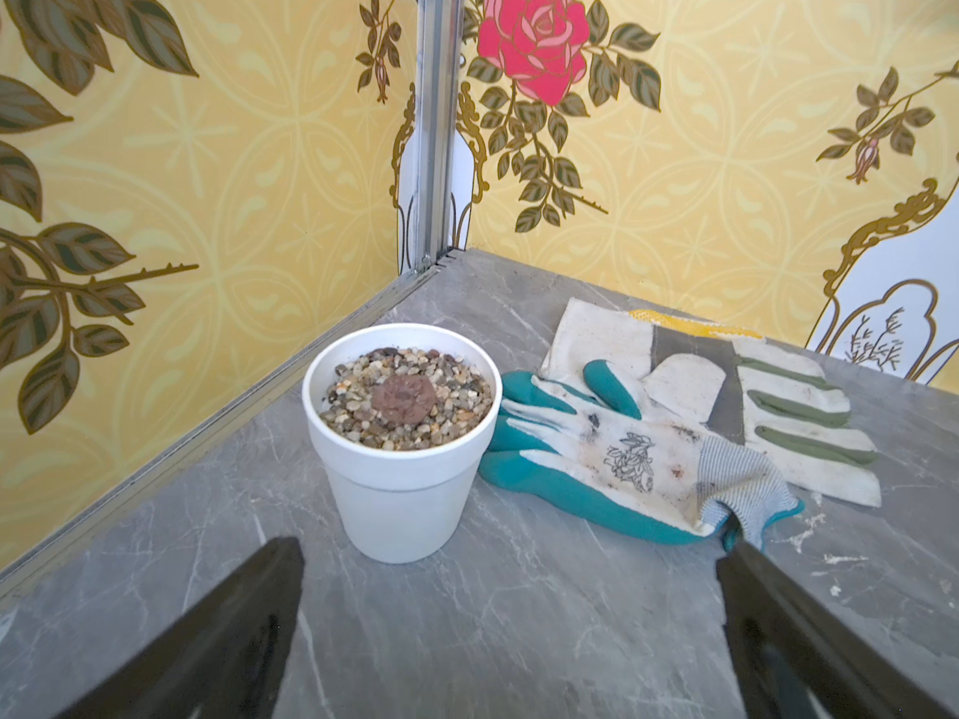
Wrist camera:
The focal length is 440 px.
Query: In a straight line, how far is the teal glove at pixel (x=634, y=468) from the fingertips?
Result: 0.210 m
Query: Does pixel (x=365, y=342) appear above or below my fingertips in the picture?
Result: above
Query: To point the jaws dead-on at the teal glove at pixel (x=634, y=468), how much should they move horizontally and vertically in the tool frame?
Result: right 0.087 m, then down 0.121 m
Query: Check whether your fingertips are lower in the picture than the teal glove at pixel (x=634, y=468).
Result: yes
